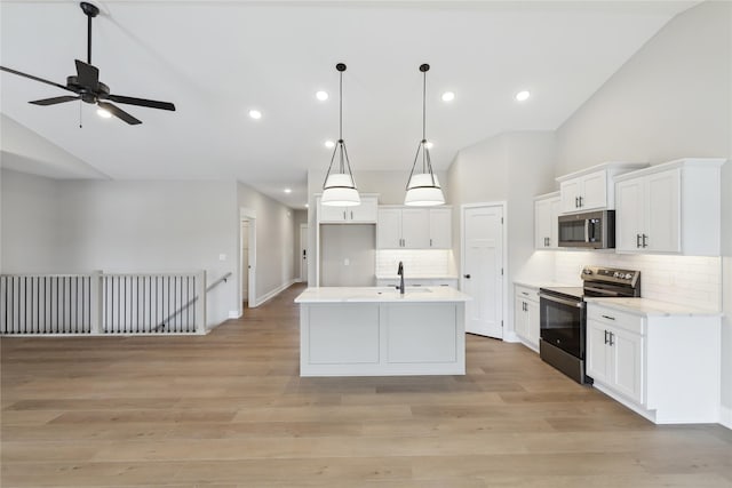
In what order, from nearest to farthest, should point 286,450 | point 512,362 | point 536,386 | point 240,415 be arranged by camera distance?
1. point 286,450
2. point 240,415
3. point 536,386
4. point 512,362

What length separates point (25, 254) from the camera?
231 inches

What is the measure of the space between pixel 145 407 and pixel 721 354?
192 inches

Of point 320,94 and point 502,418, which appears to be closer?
point 502,418

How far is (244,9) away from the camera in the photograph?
9.87 feet

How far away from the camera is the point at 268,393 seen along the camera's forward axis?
10.6 ft

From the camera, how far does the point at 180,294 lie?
22.0ft

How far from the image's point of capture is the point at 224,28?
10.5ft

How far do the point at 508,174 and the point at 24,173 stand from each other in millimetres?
8107

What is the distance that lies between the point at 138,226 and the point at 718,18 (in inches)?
334

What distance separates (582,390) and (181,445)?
11.8 ft

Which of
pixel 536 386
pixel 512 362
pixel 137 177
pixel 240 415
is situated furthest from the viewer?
pixel 137 177

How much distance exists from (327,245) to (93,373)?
3.82 meters

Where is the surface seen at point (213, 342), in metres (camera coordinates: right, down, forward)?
(-2.27, 1.46, 4.97)

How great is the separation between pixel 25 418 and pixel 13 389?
886 millimetres

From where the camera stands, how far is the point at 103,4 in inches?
115

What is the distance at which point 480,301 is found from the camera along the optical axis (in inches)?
206

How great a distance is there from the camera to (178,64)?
11.9 ft

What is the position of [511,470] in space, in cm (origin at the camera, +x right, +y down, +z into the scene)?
(94, 147, 216)

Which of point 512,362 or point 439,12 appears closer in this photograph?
point 439,12

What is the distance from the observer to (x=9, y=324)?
17.8 ft

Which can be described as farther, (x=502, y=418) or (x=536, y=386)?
(x=536, y=386)

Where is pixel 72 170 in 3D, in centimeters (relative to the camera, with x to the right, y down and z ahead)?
(-503, -126, 573)
